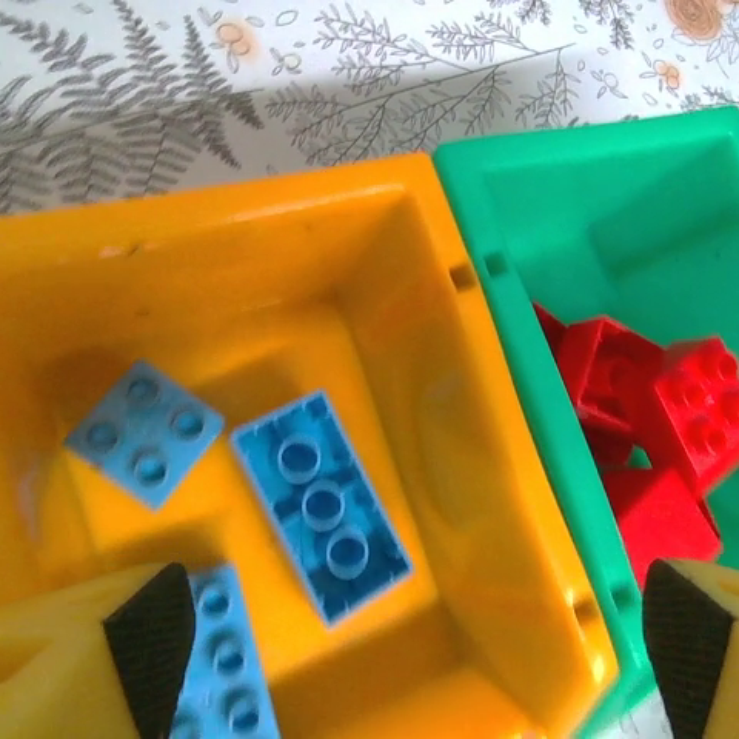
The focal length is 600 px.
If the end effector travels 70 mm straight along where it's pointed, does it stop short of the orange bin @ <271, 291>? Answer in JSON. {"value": true}
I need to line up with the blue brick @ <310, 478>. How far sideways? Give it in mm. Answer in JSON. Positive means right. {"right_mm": -31}
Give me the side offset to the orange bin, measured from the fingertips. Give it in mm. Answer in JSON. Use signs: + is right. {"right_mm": -46}
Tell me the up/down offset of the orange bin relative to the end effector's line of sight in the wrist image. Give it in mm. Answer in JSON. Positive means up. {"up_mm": 10}
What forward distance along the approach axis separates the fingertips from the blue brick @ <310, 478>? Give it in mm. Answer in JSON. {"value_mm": 79}
